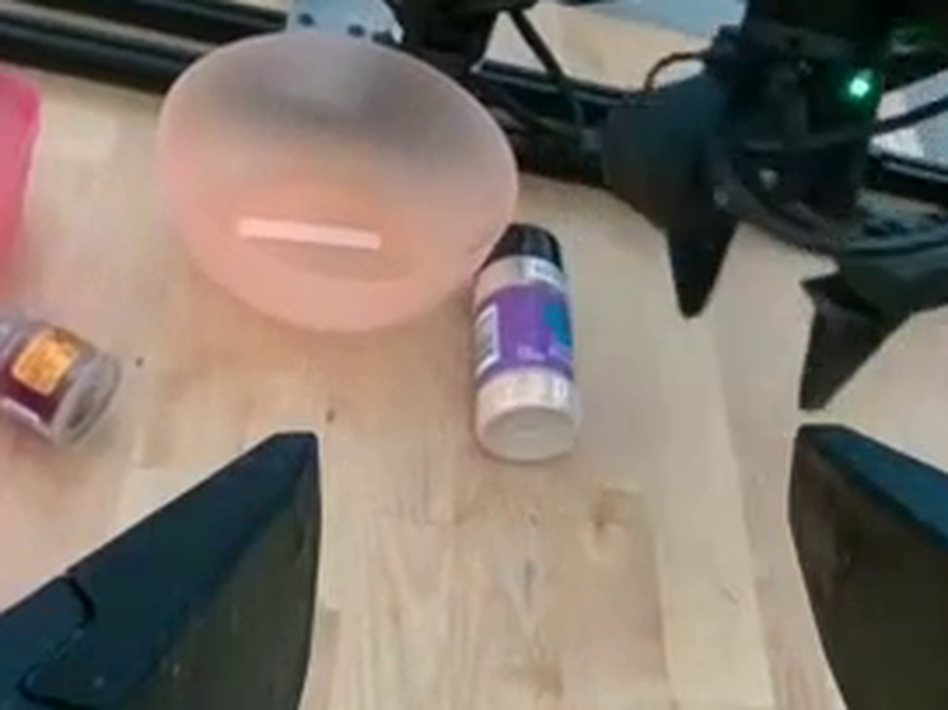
In a largest-first ranking, would it be wrong to place the white cap at (526,428) behind the pink bowl at (334,180)?

no

Is it false that the pink bowl at (334,180) is bigger than the white cap at (526,428) in real life?

no

